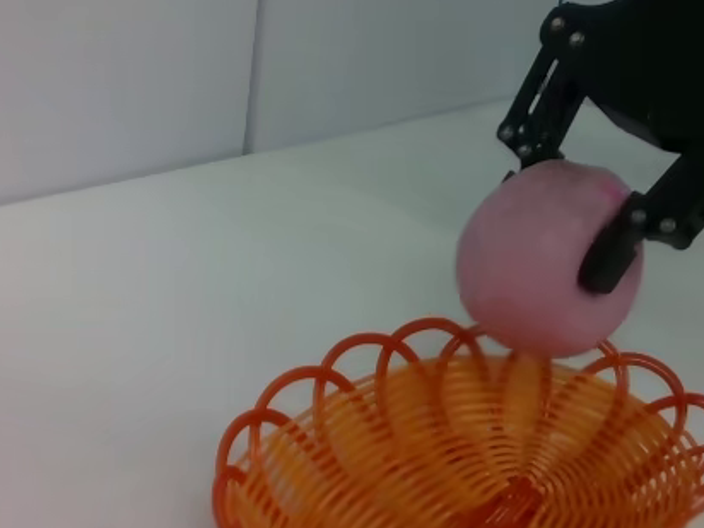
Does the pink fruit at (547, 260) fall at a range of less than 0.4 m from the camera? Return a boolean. True
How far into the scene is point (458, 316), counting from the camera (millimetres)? Roughly 467 mm from the viewpoint.
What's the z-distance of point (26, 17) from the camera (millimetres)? I'd estimate 493 mm.
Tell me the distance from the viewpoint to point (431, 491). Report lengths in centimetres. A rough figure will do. Approximately 33 cm.
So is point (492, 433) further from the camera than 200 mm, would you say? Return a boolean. True
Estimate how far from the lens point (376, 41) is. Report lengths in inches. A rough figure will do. Point (376, 41) sits about 28 in away.
